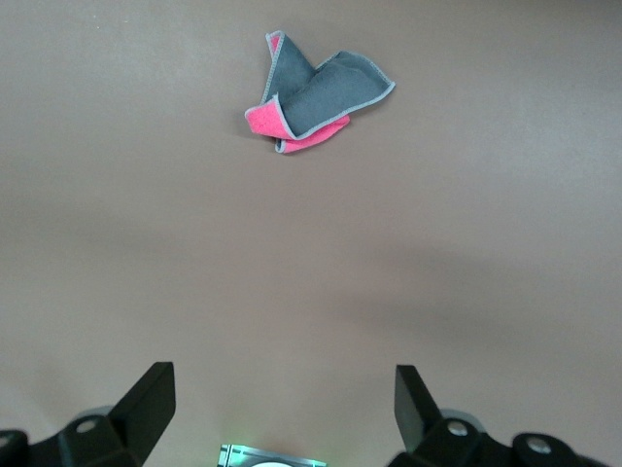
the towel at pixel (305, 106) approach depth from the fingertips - 34.3 centimetres
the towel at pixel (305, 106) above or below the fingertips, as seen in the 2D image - Above
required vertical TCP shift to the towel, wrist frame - Up 18.6 centimetres
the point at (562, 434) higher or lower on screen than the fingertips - Lower
